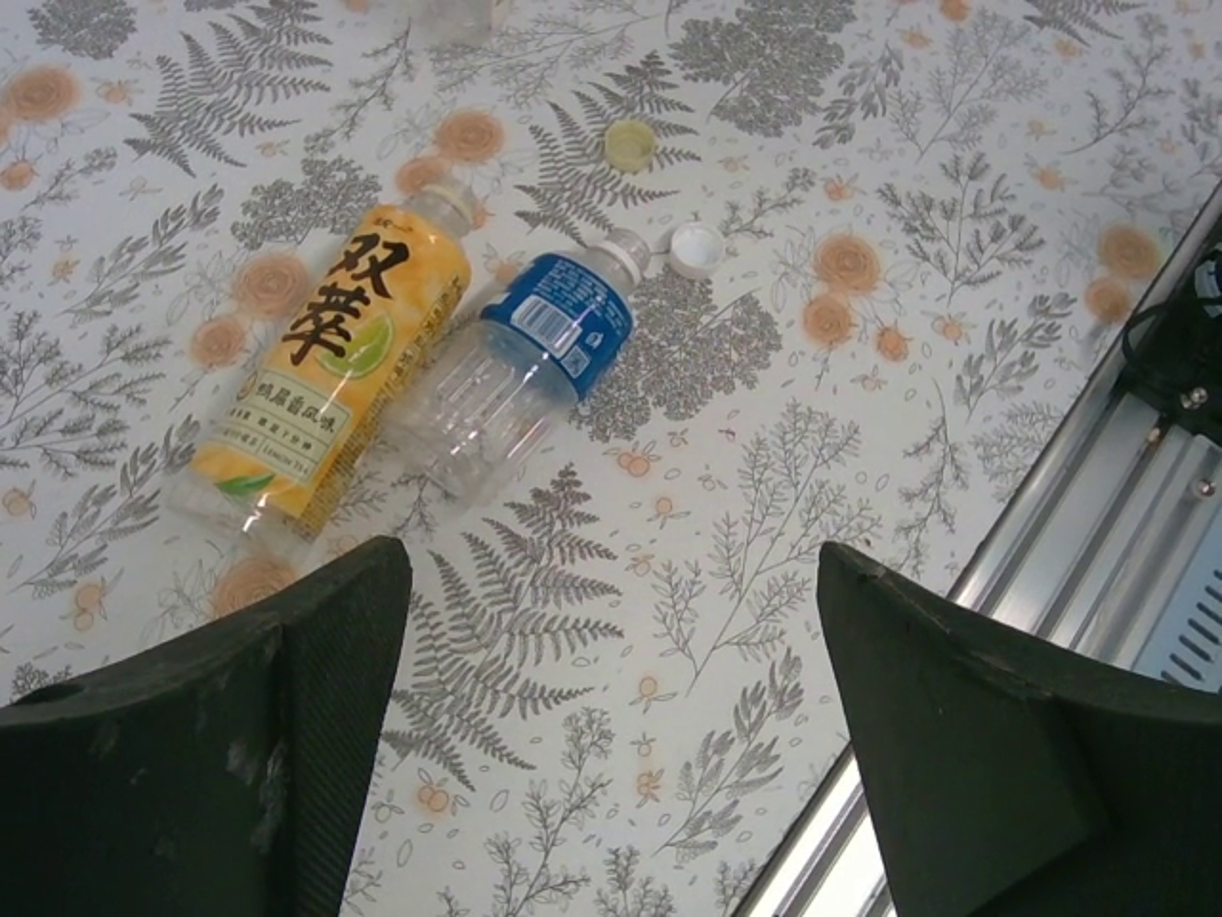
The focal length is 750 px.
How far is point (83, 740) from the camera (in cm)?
6.3
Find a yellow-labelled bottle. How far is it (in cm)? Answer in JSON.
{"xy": [325, 365], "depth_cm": 32.9}
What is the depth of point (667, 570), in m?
0.37
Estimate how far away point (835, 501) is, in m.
0.39
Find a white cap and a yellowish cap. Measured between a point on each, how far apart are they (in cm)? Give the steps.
White cap: at (694, 243), depth ≈ 43.1 cm
Yellowish cap: at (627, 144), depth ≈ 45.5 cm
Offset across the image ≈ 7.8 cm
Depth offset = 45.5 - 43.1 = 2.4 cm
Distance = √(offset across the image² + depth offset²) = √(7.8² + 2.4²) = 8.2 cm
